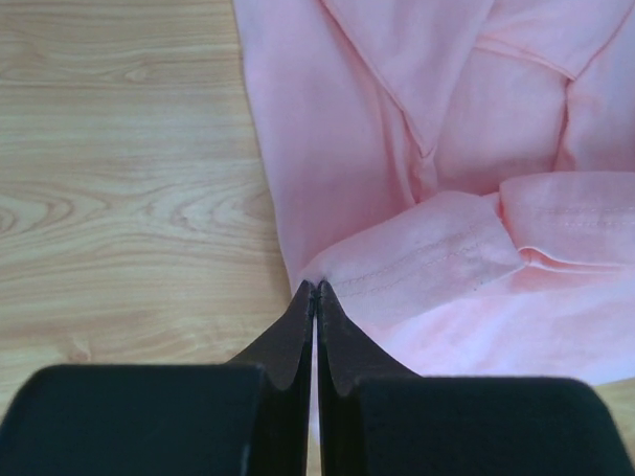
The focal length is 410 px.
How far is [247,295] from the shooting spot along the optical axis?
23.5 cm

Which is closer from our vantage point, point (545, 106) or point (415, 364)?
point (545, 106)

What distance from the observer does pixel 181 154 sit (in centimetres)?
20.0

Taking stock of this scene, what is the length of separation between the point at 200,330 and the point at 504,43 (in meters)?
0.222

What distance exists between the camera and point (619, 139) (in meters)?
0.216

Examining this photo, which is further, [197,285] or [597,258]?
[197,285]

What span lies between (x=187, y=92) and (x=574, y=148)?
7.90 inches

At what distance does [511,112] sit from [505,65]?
23 mm

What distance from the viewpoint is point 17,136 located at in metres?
0.190

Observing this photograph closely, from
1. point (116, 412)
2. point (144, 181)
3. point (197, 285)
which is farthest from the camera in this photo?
point (197, 285)

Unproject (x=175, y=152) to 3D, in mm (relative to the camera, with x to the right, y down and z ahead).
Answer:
(-70, -42, 200)

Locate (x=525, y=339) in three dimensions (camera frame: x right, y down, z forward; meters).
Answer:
(0.126, 0.061, 0.245)

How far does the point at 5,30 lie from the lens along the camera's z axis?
17.4cm

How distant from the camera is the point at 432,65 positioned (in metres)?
0.183

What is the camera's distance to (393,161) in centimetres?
20.4

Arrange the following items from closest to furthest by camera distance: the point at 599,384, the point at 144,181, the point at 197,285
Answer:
the point at 144,181 → the point at 197,285 → the point at 599,384

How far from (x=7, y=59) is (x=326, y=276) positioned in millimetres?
170

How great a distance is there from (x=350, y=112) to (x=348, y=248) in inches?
2.99

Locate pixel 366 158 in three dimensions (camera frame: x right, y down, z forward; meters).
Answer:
(0.024, -0.040, 0.203)

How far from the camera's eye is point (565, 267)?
0.604 feet

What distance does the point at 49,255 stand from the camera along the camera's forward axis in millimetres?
214

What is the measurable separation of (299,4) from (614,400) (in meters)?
0.340
